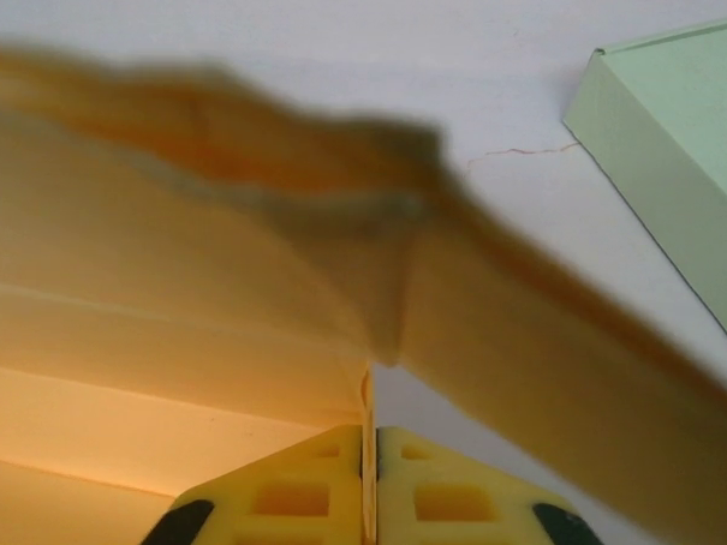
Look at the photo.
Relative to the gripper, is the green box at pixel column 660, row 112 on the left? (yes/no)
no
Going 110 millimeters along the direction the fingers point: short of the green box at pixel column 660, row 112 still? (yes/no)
yes
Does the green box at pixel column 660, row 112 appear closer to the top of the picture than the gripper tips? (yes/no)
yes
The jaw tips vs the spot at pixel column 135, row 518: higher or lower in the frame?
higher
